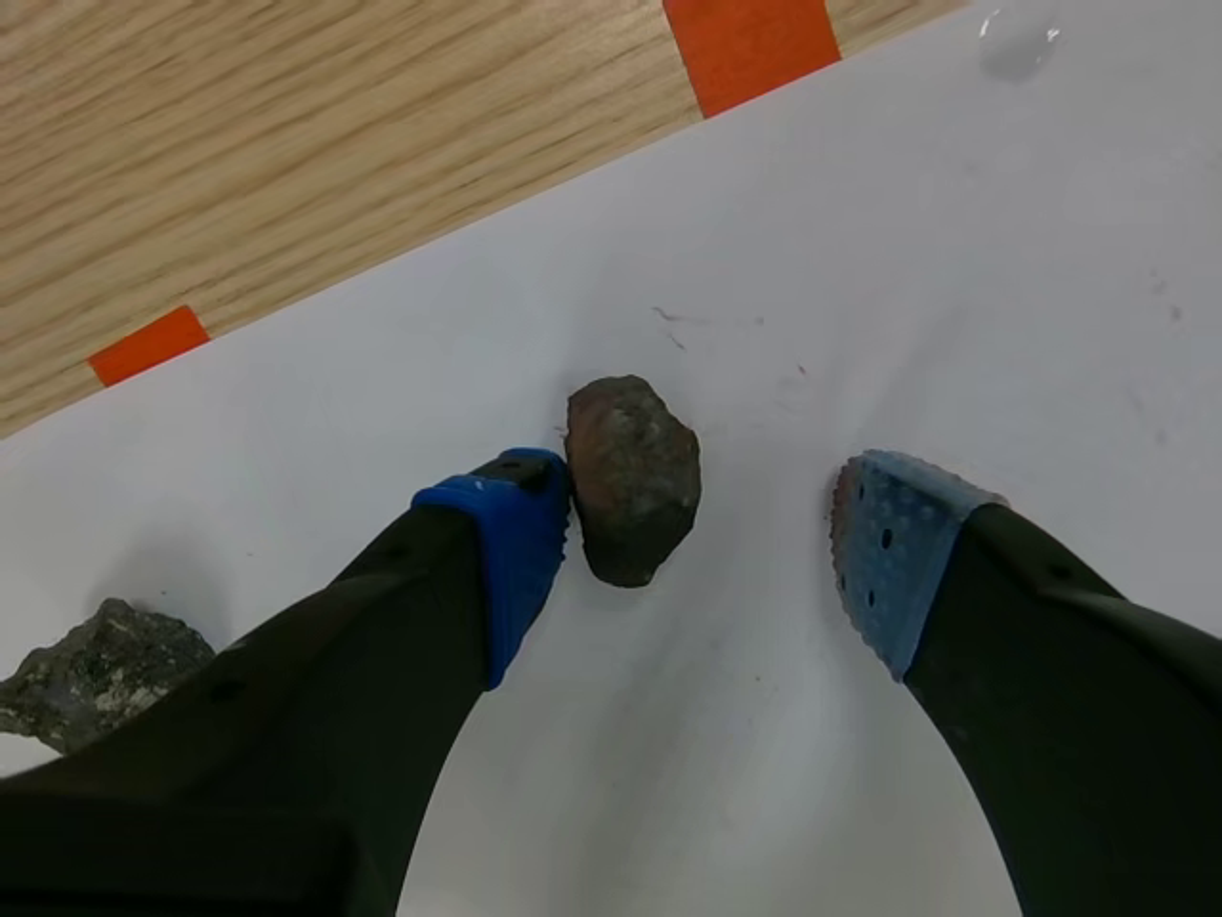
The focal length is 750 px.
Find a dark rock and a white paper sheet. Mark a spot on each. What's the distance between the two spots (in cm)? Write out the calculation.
Dark rock: at (634, 459), depth ~ 10.3 cm
White paper sheet: at (936, 258), depth ~ 10.8 cm
Gap in the image plane ~ 5.2 cm
Depth gap = 10.8 - 10.3 = 0.5 cm
Straight-line distance = sqrt(gap in the image plane**2 + depth gap**2) = sqrt(5.2**2 + 0.5**2) = 5.2 cm
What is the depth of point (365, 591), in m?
0.085
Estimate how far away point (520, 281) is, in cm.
11.1
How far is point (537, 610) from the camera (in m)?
0.124
